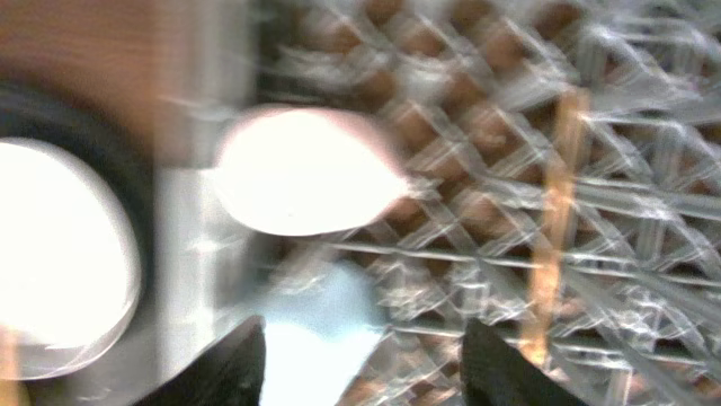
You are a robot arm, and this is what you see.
| depth reading for point (379,117) | 25.7 cm. |
| estimated depth of point (217,324) | 19.9 cm. |
| camera distance point (105,116) minus point (231,202) | 10.4 cm. |
| point (425,194) vs point (362,138) farther | Point (425,194). |
| camera-to-point (234,162) distance | 17.4 cm. |
| estimated 3D distance, point (362,138) to point (217,324) | 12.7 cm. |
| estimated 3D distance, point (105,116) to point (379,117) | 21.5 cm. |
